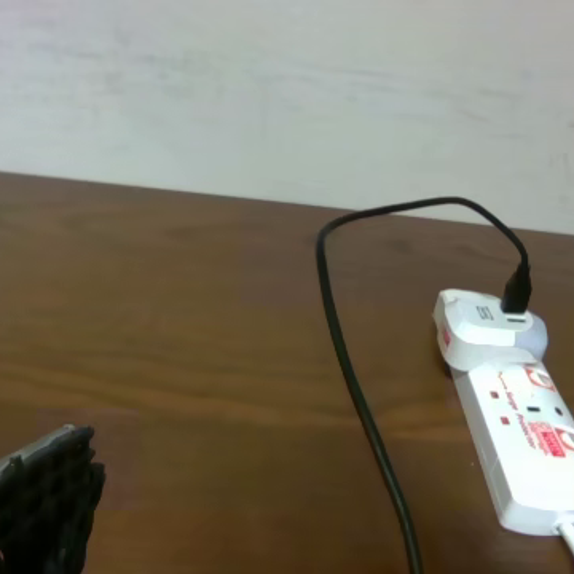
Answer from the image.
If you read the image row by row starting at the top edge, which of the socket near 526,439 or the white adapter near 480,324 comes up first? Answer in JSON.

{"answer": "the white adapter"}

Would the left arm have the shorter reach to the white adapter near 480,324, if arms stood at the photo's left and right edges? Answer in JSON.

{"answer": "no"}

